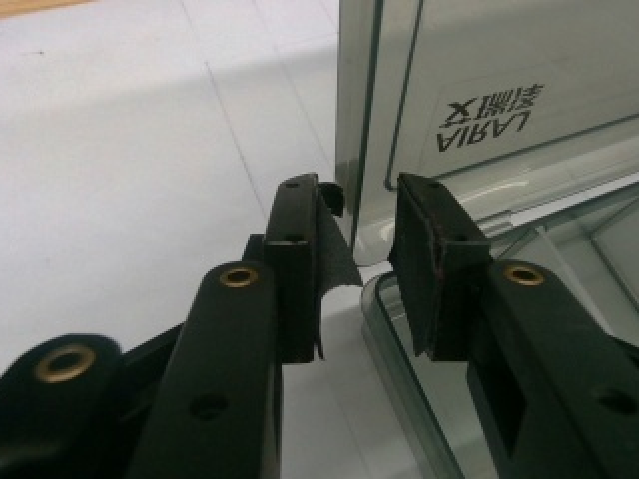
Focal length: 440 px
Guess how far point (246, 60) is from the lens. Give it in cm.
18.8 cm
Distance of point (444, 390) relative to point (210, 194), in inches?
4.1 in
